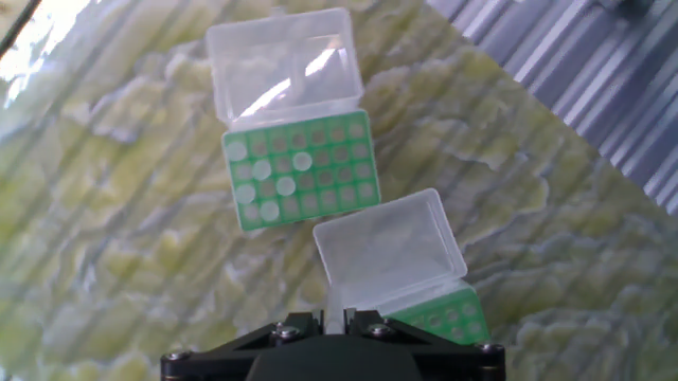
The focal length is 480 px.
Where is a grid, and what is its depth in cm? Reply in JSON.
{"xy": [302, 168], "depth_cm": 39.7}
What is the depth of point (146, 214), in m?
0.53
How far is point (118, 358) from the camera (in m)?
0.54
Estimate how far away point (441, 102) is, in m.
0.55
